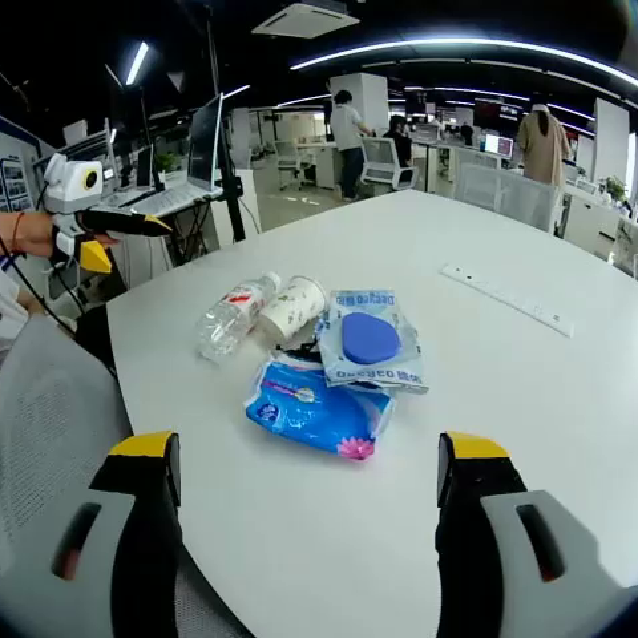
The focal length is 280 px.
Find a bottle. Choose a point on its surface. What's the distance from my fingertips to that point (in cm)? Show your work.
Where the fingertips would meet: pixel (326, 424), depth ≈ 12.8 cm
Bottle: pixel (222, 328), depth ≈ 36.1 cm
Forward = object depth - fingertip depth = 36.1 - 12.8 = 23.3 cm
Right of the fingertips ≈ -11.7 cm
Down from the fingertips ≈ -3.0 cm
Total distance = √(forward² + right² + down²) = √(23.3² + (-11.7)² + (-3.0)²) = 26.2 cm
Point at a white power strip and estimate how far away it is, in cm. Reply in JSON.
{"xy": [529, 306], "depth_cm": 39.0}
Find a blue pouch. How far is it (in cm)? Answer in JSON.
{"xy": [293, 404], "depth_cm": 26.1}
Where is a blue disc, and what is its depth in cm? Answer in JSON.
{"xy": [370, 339], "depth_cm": 33.2}
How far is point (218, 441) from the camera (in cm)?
26.7
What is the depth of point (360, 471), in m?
0.230
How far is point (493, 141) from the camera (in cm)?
222.1
